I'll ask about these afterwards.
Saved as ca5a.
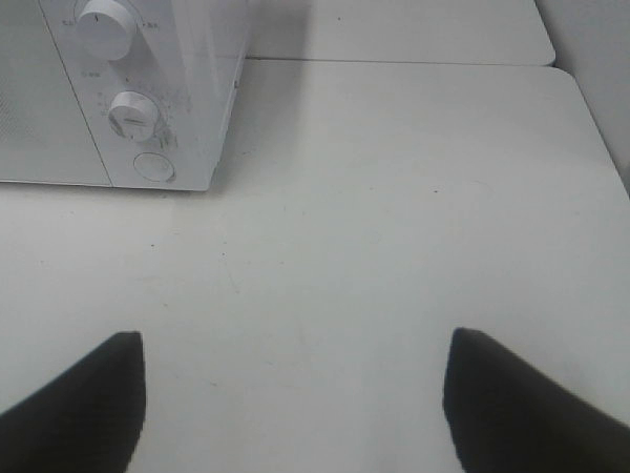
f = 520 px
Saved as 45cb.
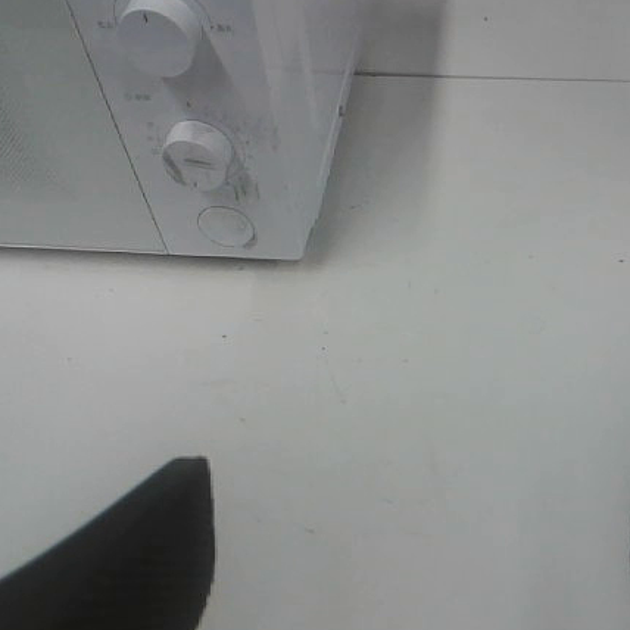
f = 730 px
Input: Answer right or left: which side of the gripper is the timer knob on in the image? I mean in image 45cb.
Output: left
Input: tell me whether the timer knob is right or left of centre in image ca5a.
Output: left
